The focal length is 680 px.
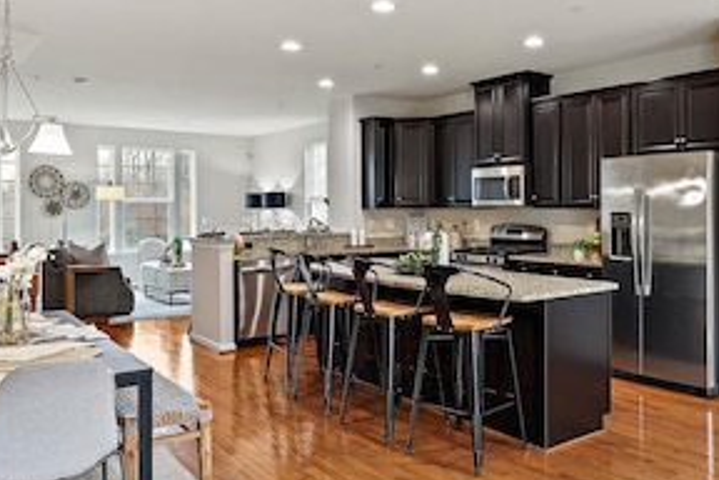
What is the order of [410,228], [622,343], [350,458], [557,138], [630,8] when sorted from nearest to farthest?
1. [350,458]
2. [630,8]
3. [622,343]
4. [557,138]
5. [410,228]

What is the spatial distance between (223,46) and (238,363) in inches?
107

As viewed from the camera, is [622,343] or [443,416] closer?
[443,416]

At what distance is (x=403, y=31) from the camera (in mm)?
5141

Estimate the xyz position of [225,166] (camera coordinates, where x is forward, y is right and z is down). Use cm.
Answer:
(1292, -244, -140)

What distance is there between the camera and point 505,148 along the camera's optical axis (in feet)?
22.2

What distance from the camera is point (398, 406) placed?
4.69 m

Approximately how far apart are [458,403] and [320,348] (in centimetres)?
157

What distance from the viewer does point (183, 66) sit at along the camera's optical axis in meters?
6.64

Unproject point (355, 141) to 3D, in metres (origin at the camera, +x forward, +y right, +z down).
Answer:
(8.38, -0.02, -1.23)

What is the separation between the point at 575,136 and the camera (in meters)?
6.08

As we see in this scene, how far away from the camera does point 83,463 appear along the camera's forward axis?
2451mm

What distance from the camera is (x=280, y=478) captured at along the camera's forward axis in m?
3.52

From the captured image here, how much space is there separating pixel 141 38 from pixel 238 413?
119 inches

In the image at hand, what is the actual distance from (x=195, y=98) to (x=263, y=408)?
16.9 feet

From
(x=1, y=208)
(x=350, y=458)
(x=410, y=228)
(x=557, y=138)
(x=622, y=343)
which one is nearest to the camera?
(x=350, y=458)

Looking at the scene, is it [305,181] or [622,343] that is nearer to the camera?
[622,343]

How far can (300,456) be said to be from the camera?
382 centimetres

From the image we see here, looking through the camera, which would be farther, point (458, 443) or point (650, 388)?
point (650, 388)

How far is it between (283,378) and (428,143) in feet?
11.6

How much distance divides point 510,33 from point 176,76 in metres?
3.67

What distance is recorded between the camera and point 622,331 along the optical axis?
17.4 ft

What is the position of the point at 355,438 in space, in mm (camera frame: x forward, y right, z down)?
(4082, -5, 1157)
